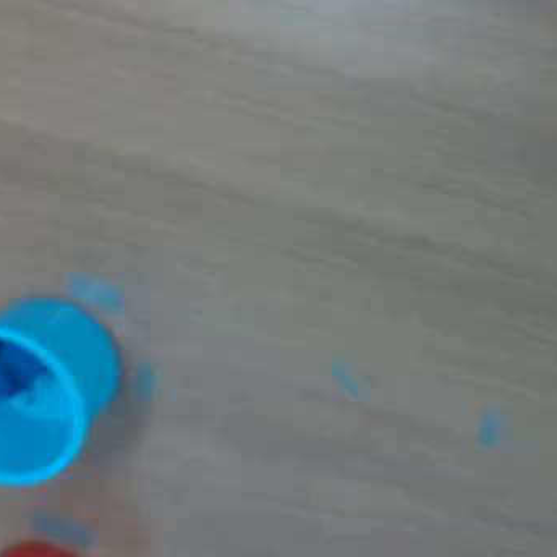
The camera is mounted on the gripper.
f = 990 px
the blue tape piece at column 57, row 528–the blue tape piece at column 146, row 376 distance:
5.4 inches
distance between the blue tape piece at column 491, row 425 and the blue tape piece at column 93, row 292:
10.0 inches
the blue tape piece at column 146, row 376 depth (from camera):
24.3 inches
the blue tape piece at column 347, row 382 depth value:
23.7 inches
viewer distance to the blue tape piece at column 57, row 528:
26.3 inches
